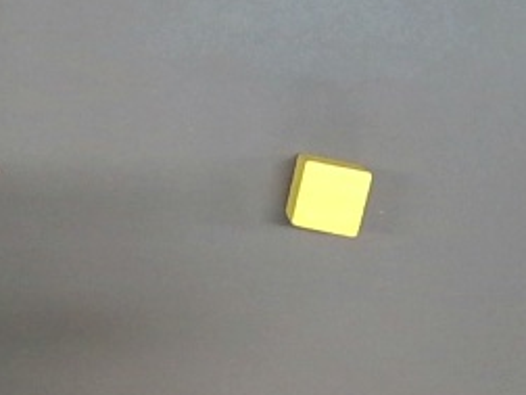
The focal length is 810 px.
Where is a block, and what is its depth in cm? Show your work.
Position in the image: (330, 191)
Edge pixels: (290, 187), (366, 204)
Size in pixels = sqrt((366 - 290)^2 + (204 - 187)^2) = 78 px
True size ≈ 5.6 cm
Distance from the camera = focal length * true size / size in pixels = 810 * 5.6 / 78 = 58.2 cm
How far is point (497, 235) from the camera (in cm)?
64.2
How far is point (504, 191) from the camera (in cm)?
63.3
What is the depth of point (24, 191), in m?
0.644
